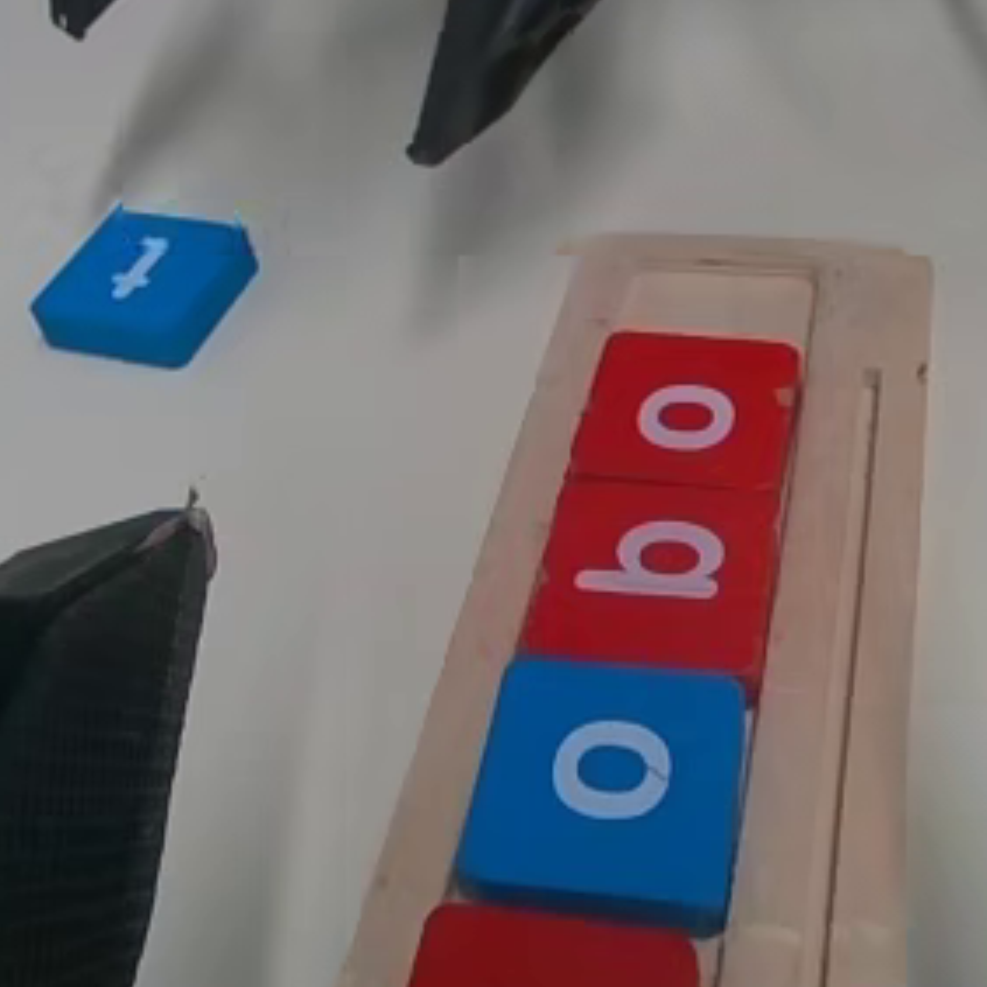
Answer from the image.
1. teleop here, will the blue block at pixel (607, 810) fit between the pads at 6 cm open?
Yes
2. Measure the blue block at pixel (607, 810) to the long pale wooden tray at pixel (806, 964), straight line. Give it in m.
Looks like 0.024 m.
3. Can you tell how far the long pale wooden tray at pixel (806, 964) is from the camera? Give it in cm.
It's about 13.2 cm away.
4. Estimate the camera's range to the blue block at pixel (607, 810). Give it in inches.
About 5.5 in from the camera.
